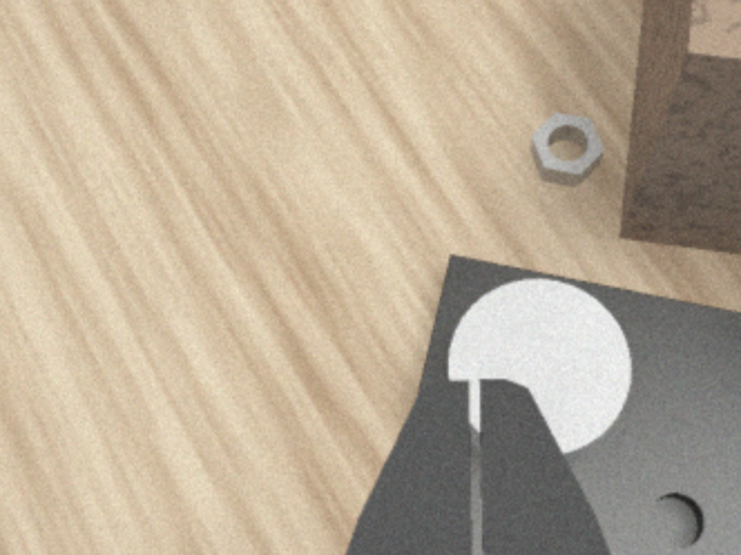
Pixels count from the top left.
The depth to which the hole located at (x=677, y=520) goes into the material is 0.8 centimeters.
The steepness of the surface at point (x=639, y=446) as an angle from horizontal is 0 deg.
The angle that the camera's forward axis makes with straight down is 20 deg.
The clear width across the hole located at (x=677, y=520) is 1.2 centimeters.
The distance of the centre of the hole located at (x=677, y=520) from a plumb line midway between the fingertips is 4.6 centimeters.
